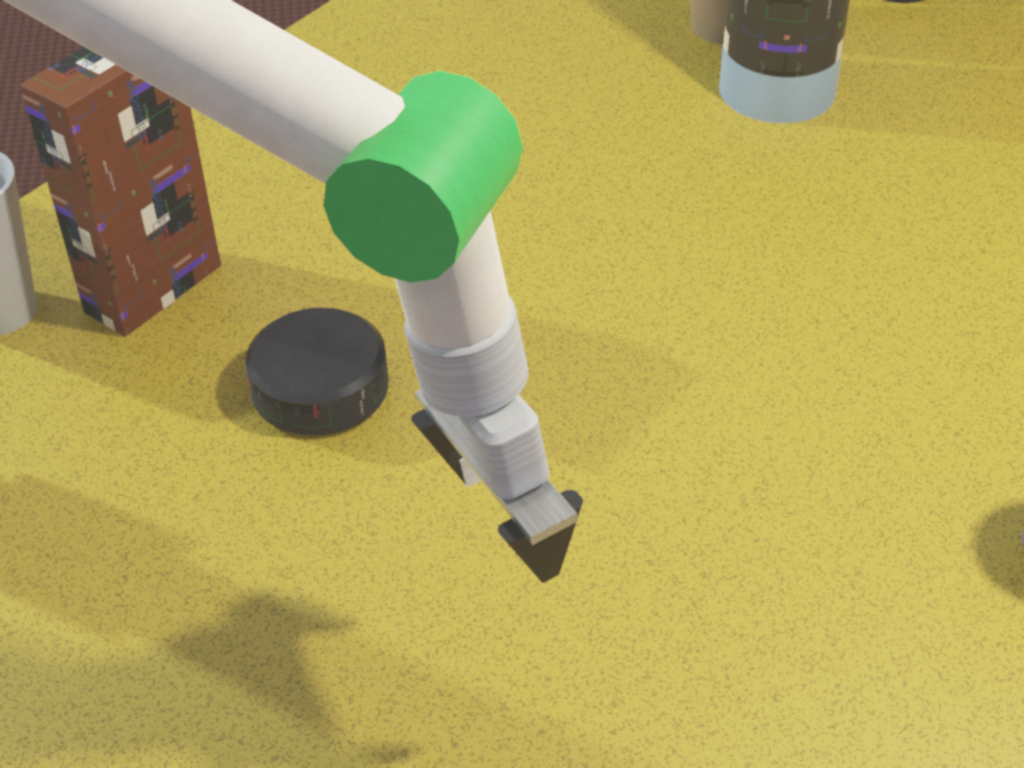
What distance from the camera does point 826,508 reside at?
0.898 meters

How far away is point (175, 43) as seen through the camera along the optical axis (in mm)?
594

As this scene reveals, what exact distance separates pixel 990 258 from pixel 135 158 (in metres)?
0.561

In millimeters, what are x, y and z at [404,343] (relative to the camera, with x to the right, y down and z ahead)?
(-69, -26, 1004)

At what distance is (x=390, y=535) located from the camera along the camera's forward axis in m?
0.890

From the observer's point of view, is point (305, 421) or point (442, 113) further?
point (305, 421)

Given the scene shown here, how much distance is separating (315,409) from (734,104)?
0.440m

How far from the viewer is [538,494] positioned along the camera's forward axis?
26.94 inches

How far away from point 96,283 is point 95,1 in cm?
42.0

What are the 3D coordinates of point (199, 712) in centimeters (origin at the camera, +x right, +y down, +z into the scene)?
(-16.1, 16.9, 80.8)

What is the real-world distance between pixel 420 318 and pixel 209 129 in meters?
0.595

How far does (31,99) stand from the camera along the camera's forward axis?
90.7 centimetres

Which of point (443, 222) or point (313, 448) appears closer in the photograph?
point (443, 222)

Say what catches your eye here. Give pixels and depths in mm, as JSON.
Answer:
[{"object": "box", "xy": [122, 187], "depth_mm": 952}]

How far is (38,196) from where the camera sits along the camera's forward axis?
1.121 meters

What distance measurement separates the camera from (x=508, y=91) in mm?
1204

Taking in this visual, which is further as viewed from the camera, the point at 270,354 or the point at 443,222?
the point at 270,354

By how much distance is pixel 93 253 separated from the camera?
97.2 centimetres
